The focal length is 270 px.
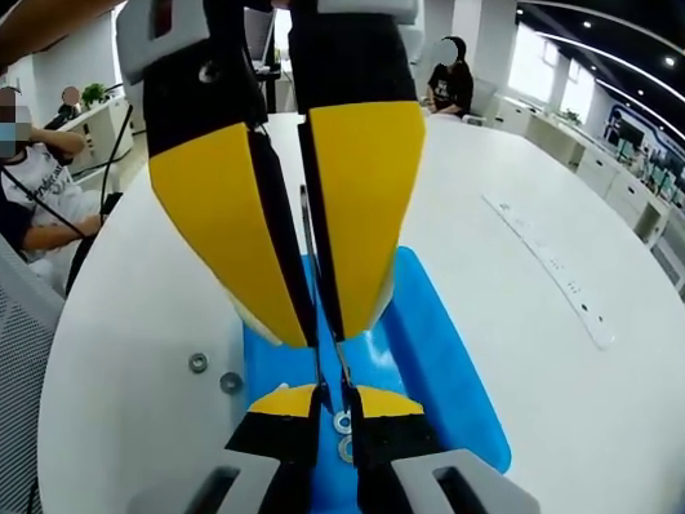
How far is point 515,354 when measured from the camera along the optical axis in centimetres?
19.3

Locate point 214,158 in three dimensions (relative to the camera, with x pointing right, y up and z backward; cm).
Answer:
(-2.3, 1.8, -4.3)

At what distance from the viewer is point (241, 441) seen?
0.204 ft

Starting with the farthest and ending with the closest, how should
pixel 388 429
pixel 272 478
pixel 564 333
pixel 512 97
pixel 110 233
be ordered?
pixel 512 97, pixel 110 233, pixel 564 333, pixel 388 429, pixel 272 478

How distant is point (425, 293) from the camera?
176 millimetres

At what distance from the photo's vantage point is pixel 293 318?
0.182 feet

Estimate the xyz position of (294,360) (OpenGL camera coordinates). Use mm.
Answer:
(-34, -73, -180)

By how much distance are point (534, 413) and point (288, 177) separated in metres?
0.397

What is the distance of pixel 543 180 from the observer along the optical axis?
504mm

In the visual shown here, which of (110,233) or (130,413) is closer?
(130,413)

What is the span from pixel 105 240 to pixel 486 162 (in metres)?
0.696

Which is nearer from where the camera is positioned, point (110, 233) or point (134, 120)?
point (110, 233)

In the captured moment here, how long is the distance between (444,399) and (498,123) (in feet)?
12.193

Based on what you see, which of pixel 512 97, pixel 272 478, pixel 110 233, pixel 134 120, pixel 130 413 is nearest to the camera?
pixel 272 478

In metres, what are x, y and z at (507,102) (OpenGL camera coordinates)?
(1.942, 1.830, -2.403)

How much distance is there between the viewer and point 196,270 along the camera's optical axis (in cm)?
23.5

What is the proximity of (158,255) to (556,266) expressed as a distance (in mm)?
484

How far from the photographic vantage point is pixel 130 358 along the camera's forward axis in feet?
0.525

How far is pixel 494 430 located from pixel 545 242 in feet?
1.062

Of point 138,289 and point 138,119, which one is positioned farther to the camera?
point 138,119

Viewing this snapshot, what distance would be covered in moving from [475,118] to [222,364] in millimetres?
2320

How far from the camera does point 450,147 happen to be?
537 millimetres

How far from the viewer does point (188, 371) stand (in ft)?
0.540
